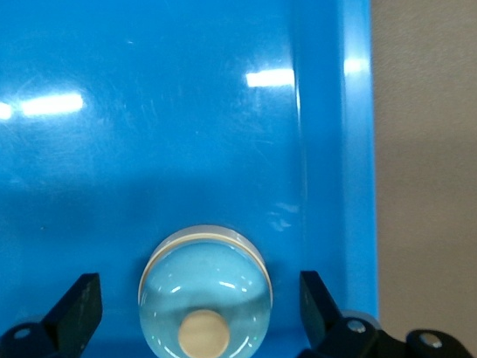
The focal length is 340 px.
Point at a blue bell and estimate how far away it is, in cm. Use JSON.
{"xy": [205, 302], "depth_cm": 13.7}
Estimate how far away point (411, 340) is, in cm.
9.6
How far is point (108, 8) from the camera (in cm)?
16.3
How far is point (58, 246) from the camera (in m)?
0.171
